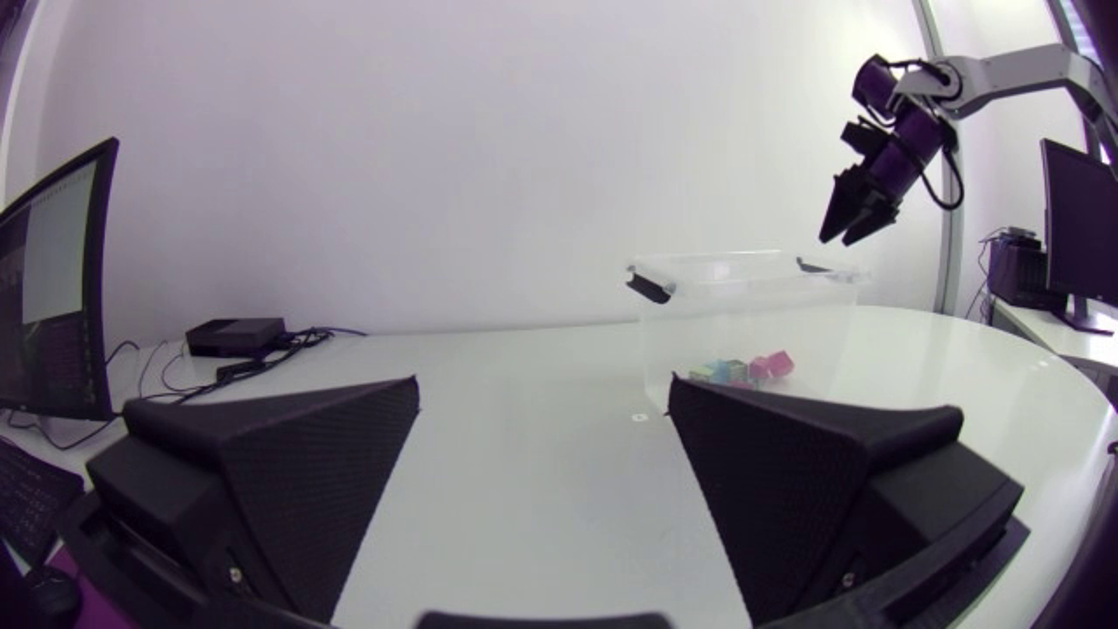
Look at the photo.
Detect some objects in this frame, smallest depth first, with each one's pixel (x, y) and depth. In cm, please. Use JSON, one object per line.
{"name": "clear plastic bin", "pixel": [776, 322], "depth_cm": 36.5}
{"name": "pink block", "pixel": [779, 364], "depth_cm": 38.2}
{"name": "black box device", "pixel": [252, 338], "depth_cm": 62.1}

